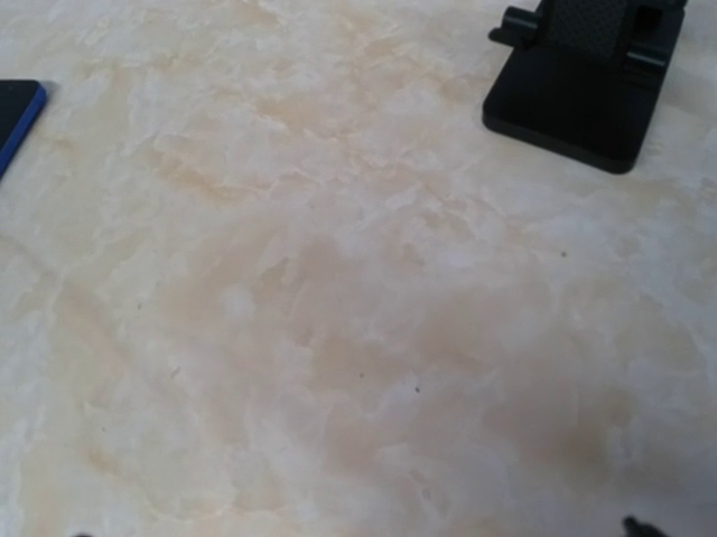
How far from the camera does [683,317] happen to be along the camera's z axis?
194 mm

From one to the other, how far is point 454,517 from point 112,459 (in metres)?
0.132

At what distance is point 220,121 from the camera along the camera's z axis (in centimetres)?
27.8

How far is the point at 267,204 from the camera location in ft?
0.818

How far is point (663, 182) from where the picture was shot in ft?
0.719

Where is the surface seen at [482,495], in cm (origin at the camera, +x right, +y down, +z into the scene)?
(4.3, 7.6, 18.1)

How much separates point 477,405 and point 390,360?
0.036 m

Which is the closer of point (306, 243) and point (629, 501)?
point (629, 501)

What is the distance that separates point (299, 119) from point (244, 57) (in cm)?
6.1

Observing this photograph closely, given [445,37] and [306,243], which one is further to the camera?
[445,37]

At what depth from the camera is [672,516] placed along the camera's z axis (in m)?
0.165

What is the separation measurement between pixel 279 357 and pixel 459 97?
0.143 m

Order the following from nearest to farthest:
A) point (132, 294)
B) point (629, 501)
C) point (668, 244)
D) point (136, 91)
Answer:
point (629, 501) → point (668, 244) → point (132, 294) → point (136, 91)

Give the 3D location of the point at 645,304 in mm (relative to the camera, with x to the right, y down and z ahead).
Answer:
(109, 13, 199)

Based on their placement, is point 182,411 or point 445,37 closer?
point 182,411

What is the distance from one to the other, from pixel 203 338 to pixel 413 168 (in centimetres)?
11.4

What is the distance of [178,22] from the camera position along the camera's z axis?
0.323 metres

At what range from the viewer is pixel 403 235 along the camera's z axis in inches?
9.06

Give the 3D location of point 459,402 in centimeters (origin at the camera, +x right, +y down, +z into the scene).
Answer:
(3.8, 4.7, 19.7)

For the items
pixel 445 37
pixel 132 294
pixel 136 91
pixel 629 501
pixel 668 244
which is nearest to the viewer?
pixel 629 501

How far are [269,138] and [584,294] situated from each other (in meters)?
0.158

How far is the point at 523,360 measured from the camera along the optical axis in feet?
0.652

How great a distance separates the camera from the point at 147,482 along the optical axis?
0.664ft
